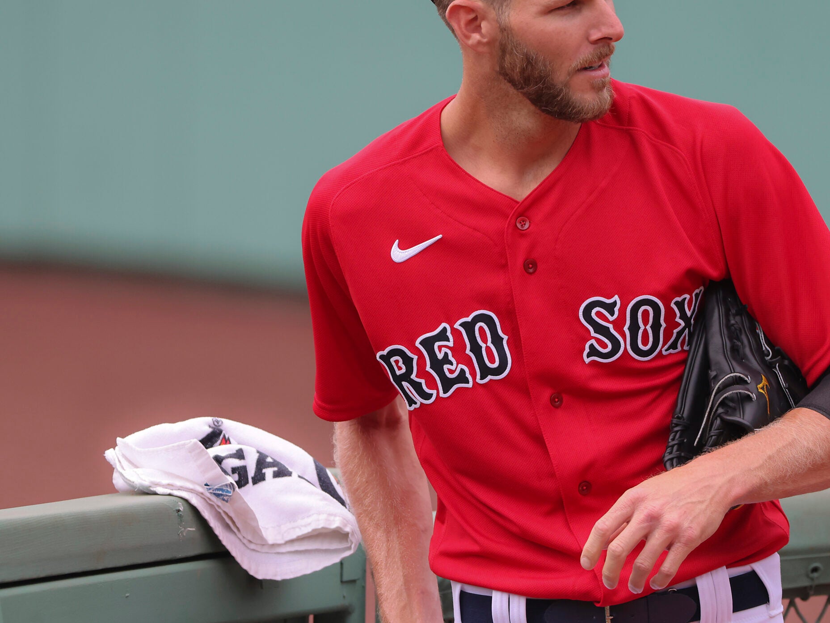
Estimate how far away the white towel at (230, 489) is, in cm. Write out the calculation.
Endpoints: (147, 428), (346, 556)
True size: about 23.0 cm
Size in pixels = sqrt((346 - 147)^2 + (556 - 428)^2) = 237 px
Focal length: about 14330 px
Depth = focal length * true size / size in pixels = 14330 * 23.0 / 237 = 1390.7 cm
